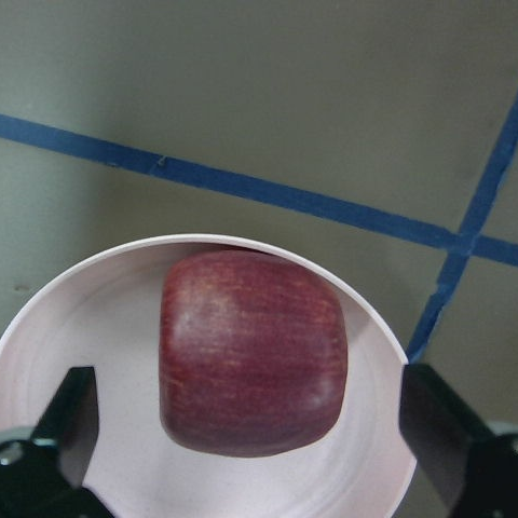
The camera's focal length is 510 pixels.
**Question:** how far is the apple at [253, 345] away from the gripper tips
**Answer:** 0.4 inches, roughly.

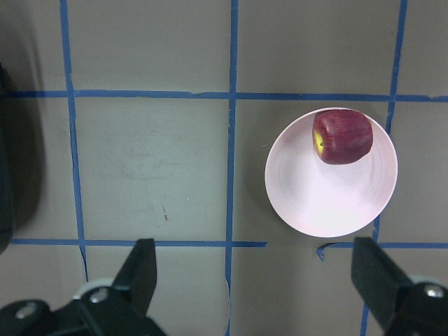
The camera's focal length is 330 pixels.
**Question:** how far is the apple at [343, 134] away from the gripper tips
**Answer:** 11.9 inches, roughly.

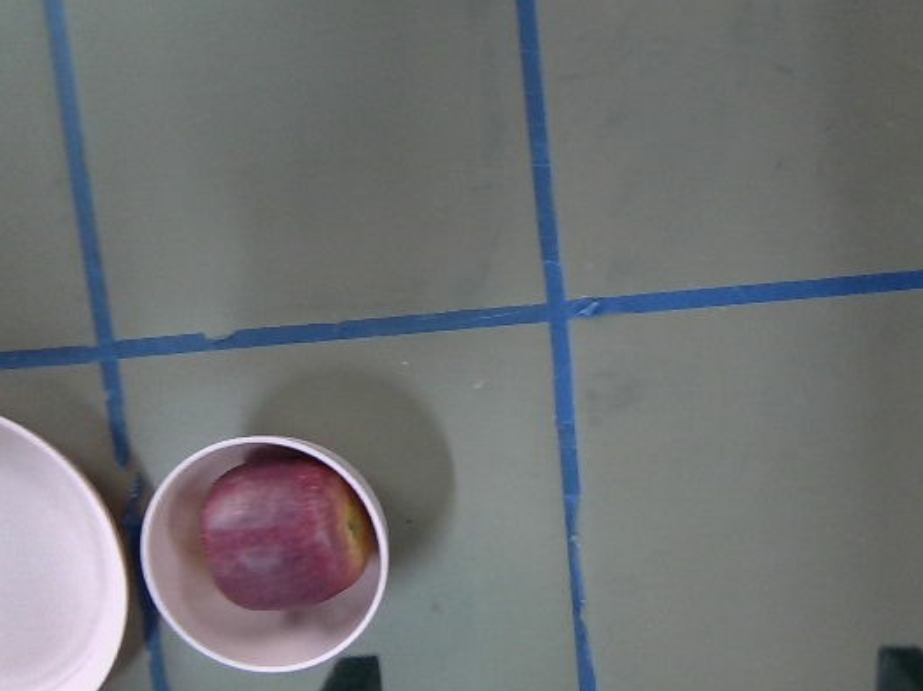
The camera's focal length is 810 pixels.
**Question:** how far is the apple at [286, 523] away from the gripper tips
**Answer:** 10.6 inches, roughly.

